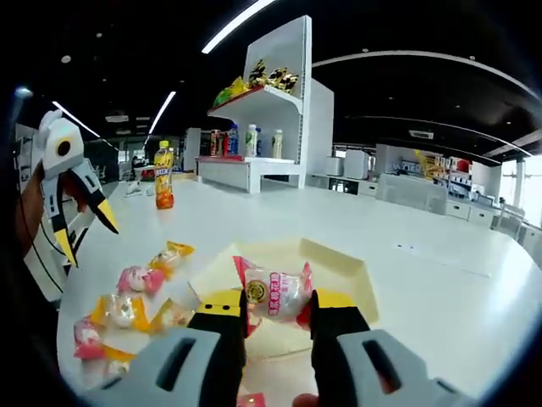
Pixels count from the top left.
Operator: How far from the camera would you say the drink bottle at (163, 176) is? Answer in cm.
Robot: The depth is 46.5 cm.
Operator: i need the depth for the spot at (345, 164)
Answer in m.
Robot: Approximately 2.283 m.
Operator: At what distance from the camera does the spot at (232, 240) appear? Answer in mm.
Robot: About 337 mm.
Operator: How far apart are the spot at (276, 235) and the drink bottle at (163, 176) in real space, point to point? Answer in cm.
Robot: It comes to 39.2 cm.
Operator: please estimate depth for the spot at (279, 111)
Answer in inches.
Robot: 38.6 in.
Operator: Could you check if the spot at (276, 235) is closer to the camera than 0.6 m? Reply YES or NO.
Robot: YES.
